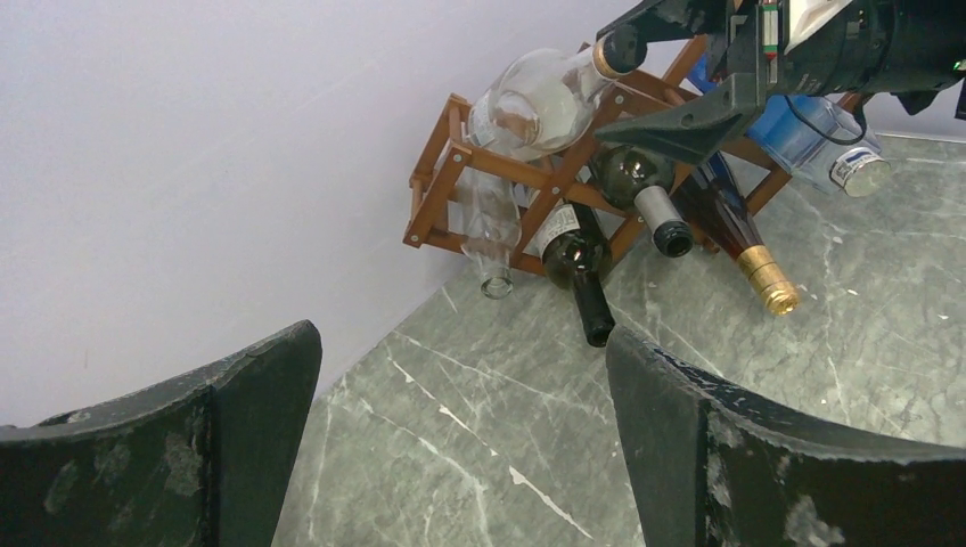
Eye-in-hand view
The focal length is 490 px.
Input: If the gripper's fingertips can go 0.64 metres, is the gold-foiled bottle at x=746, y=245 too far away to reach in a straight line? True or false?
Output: false
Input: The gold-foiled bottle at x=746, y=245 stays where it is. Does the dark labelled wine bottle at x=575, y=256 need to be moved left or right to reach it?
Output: right
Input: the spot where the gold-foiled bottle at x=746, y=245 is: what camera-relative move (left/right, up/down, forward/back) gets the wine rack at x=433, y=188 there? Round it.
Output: right by 0.30 metres / down by 0.06 metres / back by 0.02 metres
